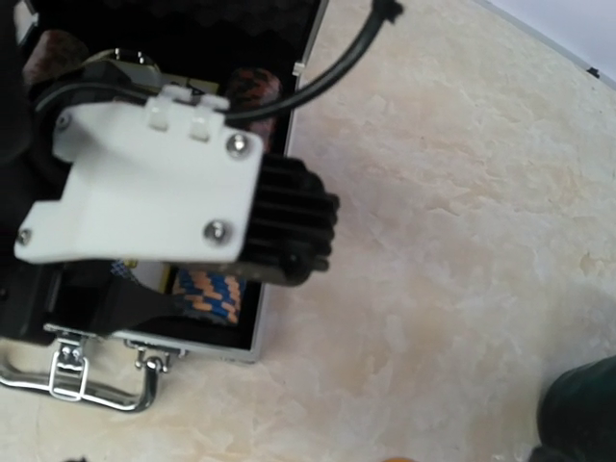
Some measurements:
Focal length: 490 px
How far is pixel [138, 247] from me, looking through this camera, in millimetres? approx. 126 millimetres
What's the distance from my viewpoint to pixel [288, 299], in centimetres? approx. 31.0 centimetres
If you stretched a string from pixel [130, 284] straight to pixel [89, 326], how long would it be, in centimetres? approx. 2.2 centimetres
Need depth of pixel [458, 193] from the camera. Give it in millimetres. approx. 372 millimetres
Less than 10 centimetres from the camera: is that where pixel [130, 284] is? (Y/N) N
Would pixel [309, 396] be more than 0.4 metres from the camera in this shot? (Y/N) N
